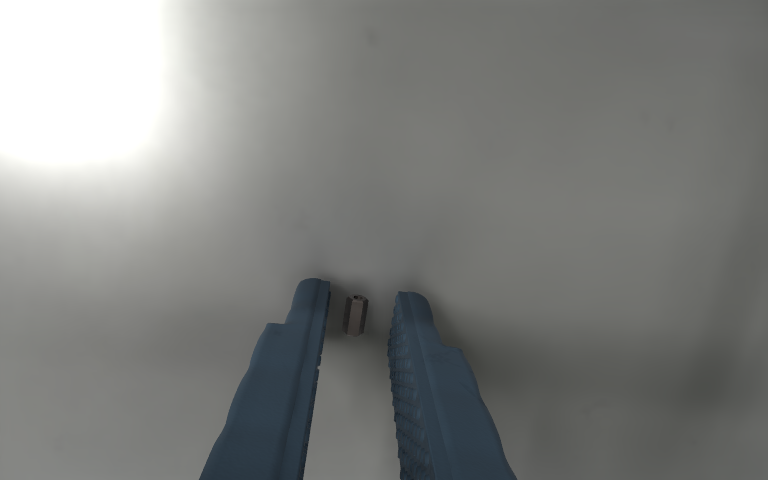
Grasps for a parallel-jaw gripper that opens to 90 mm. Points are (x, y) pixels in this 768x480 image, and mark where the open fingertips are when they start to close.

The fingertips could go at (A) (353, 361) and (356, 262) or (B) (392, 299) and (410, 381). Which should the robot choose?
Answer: A

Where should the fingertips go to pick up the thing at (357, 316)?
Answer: [[312, 311], [395, 314]]

